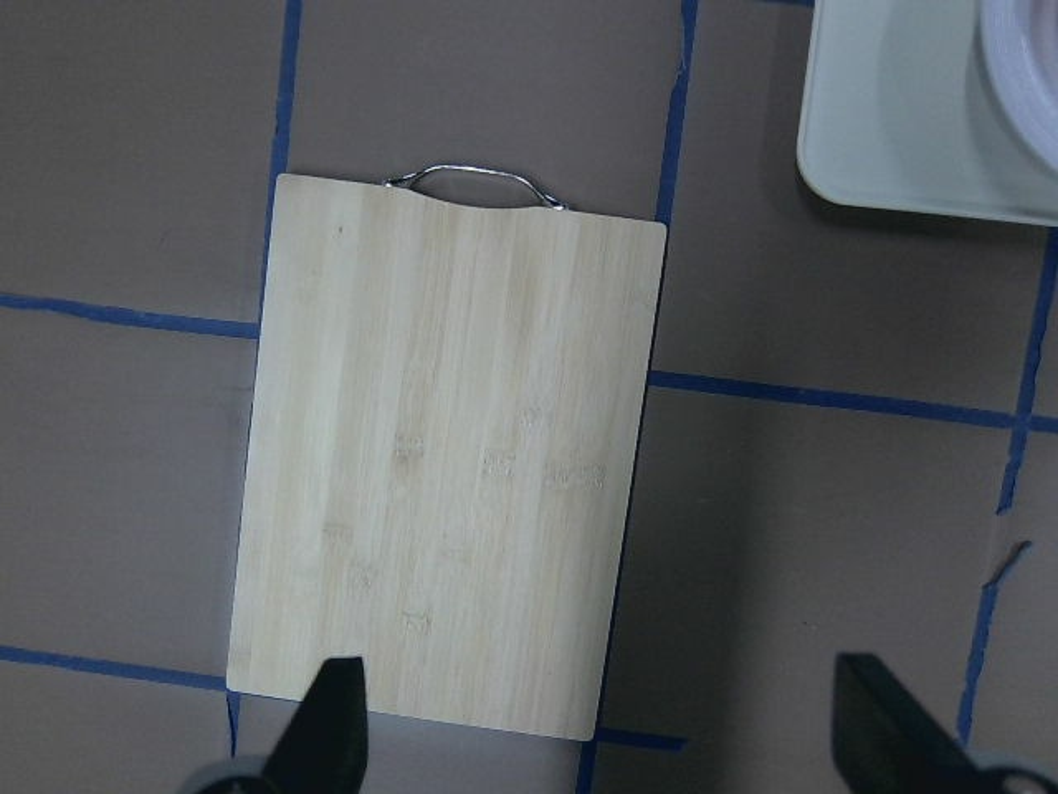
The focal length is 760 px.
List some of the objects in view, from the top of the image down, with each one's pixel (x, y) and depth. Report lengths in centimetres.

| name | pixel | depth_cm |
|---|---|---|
| white plastic tray | [901, 111] | 45.6 |
| wooden cutting board | [447, 402] | 47.8 |

